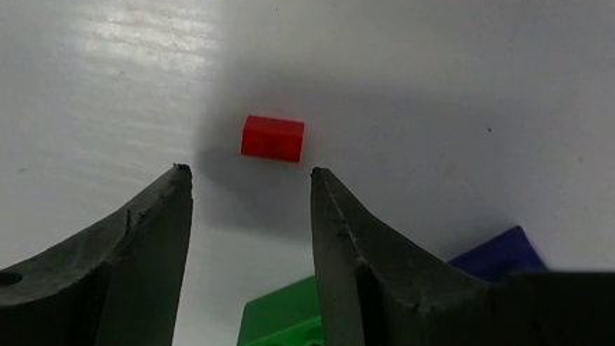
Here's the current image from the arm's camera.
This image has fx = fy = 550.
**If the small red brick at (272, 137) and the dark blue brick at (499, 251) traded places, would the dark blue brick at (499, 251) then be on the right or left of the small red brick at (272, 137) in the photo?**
left

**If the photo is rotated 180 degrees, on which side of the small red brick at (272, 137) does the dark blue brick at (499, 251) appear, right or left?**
left

